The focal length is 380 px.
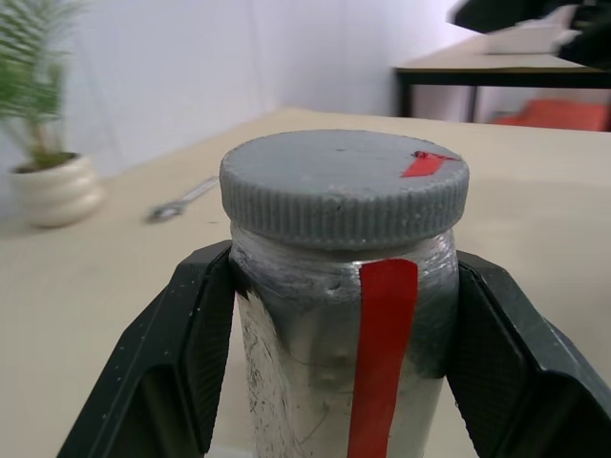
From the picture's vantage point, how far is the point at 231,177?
70 mm

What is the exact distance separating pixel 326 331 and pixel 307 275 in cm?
1.1

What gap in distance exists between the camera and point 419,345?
73 millimetres

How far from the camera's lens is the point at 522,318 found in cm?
6.4

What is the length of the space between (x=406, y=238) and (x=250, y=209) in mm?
27

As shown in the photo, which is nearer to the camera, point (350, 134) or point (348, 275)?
point (348, 275)

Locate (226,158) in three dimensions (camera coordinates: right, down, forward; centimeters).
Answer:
(-1.8, -1.4, 8.0)

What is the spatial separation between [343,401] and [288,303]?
0.024m

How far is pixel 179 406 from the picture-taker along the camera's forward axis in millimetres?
62

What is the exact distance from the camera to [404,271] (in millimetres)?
65

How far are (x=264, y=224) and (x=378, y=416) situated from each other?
0.046 meters

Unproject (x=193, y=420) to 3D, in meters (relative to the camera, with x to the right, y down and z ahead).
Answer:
(-0.020, 0.034, 0.065)

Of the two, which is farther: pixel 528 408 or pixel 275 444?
pixel 275 444

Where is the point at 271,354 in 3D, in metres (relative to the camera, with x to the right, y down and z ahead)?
(-0.008, 0.027, 0.079)

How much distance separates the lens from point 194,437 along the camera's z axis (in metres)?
0.066

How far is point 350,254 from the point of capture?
64mm

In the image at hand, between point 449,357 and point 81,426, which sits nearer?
point 81,426

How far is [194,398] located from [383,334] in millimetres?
34

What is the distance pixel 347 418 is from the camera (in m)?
0.076

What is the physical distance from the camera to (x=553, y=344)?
60 millimetres

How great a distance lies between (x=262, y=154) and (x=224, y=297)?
3.2 cm
